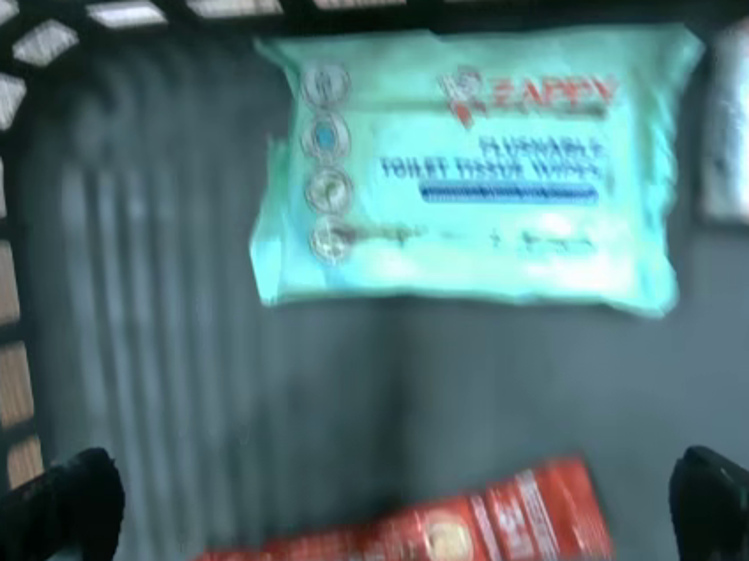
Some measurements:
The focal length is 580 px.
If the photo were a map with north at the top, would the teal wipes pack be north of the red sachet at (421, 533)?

Yes

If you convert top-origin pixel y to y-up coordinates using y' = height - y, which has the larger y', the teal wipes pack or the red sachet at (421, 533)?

The teal wipes pack

